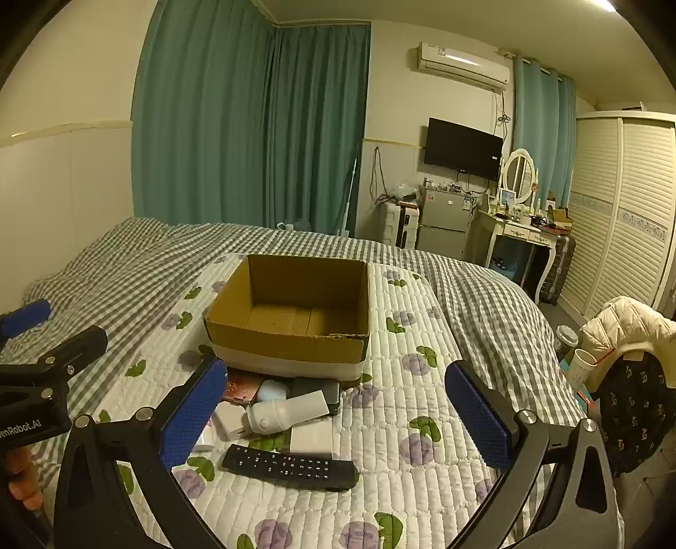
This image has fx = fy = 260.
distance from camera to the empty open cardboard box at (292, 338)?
30cm.
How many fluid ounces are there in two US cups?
Two US cups hold 16 US fluid ounces.
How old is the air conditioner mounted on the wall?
I can't tell the air conditioner's age from a photo.
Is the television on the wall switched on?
No, its screen is dark
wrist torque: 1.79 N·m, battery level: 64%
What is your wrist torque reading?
1.79 N·m
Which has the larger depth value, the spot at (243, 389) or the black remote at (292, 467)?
The spot at (243, 389).
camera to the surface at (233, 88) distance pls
140cm.
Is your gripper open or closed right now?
It's open
